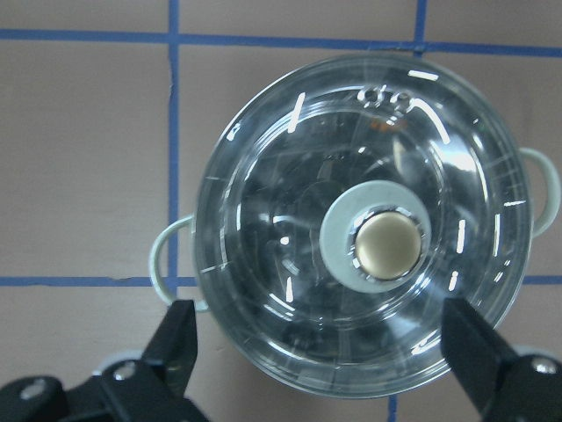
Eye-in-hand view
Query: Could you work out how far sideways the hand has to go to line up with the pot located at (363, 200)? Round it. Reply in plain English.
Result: The left/right displacement of the pot located at (363, 200) relative to the tool tip is 3 centimetres right.
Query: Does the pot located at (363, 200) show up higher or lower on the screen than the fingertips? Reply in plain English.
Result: In the frame, the pot located at (363, 200) appears higher than the fingertips.
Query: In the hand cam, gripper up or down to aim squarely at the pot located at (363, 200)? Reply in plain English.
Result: In my own camera frame, to point at the pot located at (363, 200) I have to go up.
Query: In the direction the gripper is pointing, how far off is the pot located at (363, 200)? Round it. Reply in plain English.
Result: The gripper's remaining advance to be level with the pot located at (363, 200) is 9 centimetres.
